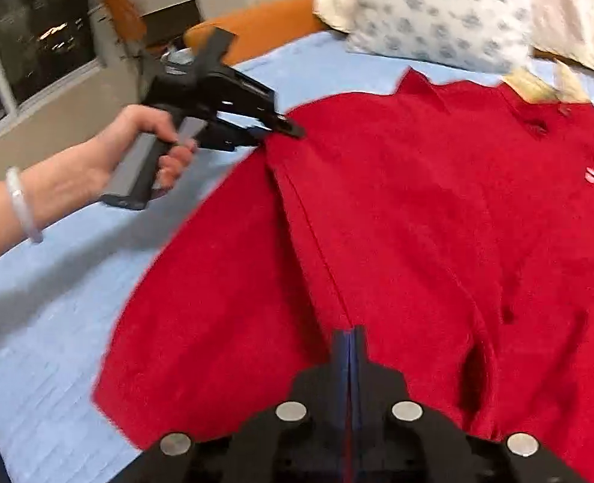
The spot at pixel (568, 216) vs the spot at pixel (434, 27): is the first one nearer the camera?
yep
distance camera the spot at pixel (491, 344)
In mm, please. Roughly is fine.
207 millimeters
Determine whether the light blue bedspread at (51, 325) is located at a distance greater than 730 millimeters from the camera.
nope
